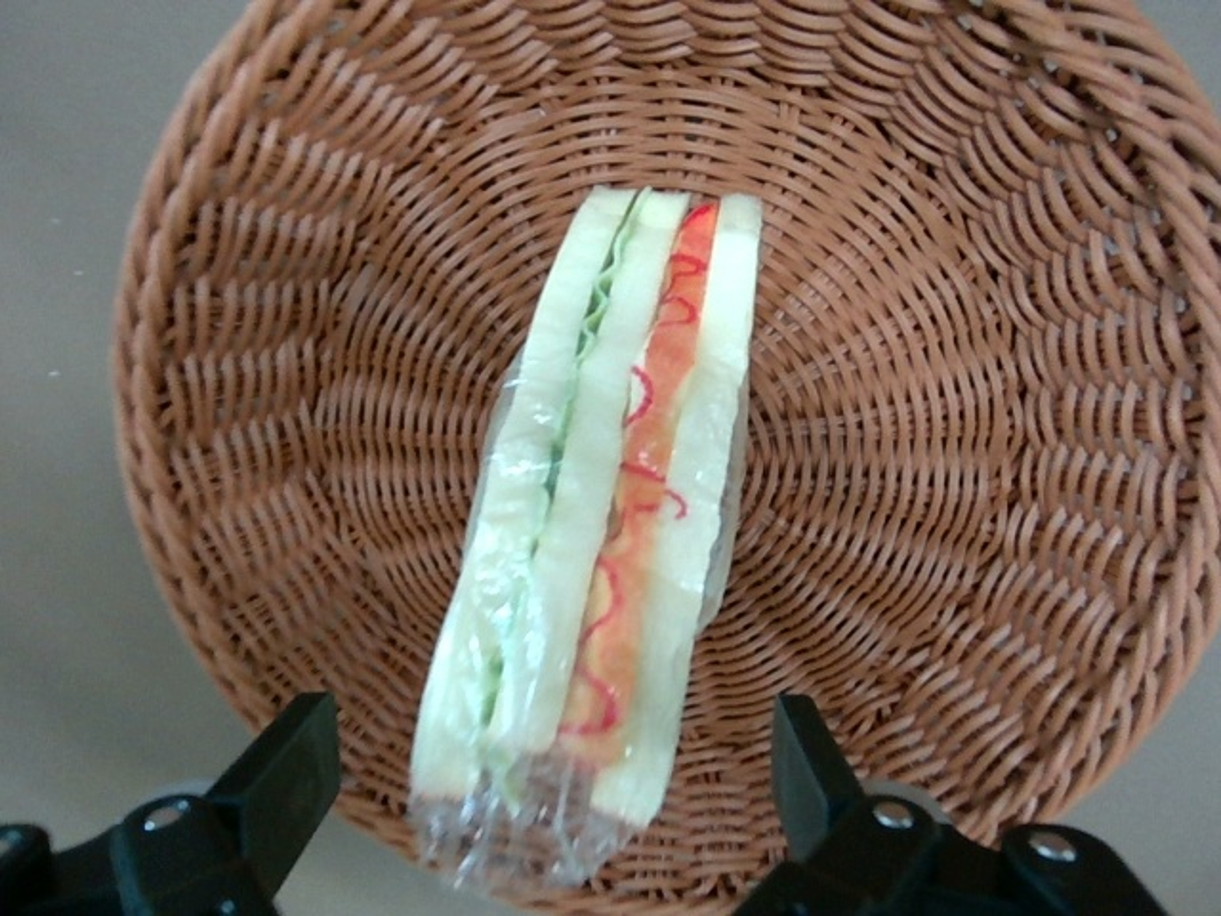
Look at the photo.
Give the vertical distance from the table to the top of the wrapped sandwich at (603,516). It reaches 13.4 cm.
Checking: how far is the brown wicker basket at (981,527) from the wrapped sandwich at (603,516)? Around 13.7 cm, point to point.
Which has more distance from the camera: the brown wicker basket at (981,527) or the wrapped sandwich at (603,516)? The brown wicker basket is farther.
